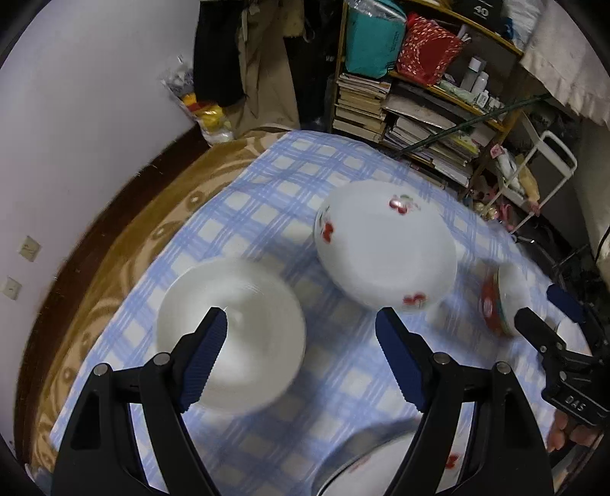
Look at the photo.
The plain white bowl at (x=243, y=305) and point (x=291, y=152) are 10.6 in apart.
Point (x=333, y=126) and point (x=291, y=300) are 36.3 in apart.
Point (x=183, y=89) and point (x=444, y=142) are 40.4 in apart.
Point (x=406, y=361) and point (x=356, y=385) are 6.6 in apart.
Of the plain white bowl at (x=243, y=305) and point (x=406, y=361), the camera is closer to point (x=406, y=361).
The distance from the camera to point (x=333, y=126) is 35.6 in.
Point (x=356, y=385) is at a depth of 8.2 in.
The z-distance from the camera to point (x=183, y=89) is 25.6 in.
